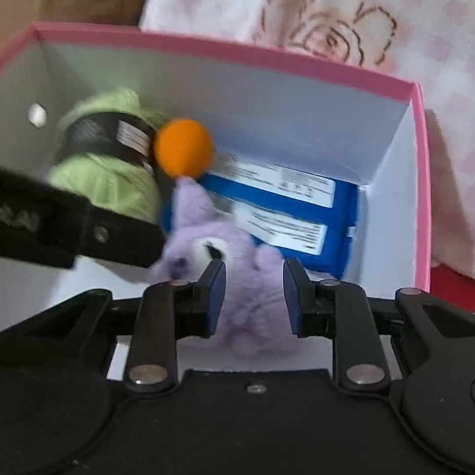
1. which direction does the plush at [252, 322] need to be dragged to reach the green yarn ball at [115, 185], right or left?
Left
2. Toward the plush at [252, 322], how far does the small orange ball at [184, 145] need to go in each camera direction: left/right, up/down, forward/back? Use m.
0.044 m right, 0.100 m down, 0.039 m back
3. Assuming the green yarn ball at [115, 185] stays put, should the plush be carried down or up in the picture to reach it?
Up
